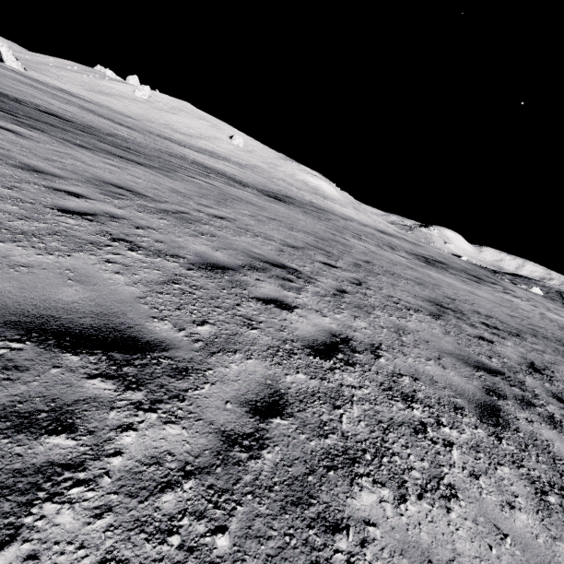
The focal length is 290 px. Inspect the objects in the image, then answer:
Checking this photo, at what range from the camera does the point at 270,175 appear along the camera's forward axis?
5767cm

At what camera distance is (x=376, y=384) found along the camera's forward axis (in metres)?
3.21

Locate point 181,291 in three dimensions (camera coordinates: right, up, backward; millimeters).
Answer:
(-1166, -109, -3394)

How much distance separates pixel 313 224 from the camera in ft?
54.1

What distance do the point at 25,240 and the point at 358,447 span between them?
12.5ft

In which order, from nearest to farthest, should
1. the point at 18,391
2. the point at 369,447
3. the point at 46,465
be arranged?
the point at 46,465, the point at 18,391, the point at 369,447

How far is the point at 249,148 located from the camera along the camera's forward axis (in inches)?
2965

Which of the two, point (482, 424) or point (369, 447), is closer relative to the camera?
point (369, 447)

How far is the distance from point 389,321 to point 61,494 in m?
5.14

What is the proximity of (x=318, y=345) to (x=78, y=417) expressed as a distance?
2.45 metres

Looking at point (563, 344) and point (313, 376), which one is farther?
point (563, 344)

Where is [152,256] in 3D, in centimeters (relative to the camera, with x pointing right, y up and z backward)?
(-176, 35, -397)

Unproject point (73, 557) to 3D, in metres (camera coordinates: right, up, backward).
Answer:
(-0.80, -1.05, -1.13)

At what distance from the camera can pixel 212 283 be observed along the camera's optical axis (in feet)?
12.9

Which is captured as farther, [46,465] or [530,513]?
[530,513]

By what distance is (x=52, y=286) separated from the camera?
256 cm

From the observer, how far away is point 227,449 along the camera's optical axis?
1806 millimetres

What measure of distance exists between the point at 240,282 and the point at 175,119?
248 ft

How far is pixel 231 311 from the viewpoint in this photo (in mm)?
3428

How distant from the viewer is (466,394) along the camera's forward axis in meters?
3.88

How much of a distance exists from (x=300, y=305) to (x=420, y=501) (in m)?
2.77

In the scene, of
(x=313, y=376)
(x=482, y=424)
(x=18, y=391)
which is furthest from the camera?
(x=482, y=424)

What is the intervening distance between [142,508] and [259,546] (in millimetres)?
578
